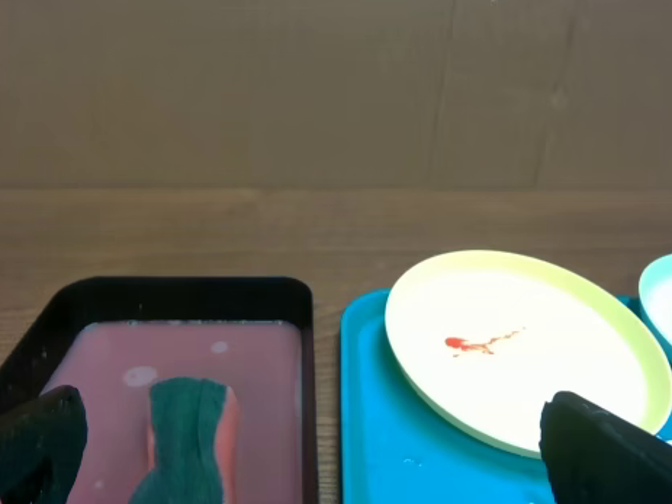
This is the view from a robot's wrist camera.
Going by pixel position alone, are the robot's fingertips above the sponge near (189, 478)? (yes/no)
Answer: yes
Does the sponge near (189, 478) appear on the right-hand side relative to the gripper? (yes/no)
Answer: no
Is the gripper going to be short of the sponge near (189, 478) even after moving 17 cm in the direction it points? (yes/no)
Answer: no
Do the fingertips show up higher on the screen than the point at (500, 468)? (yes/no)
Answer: yes
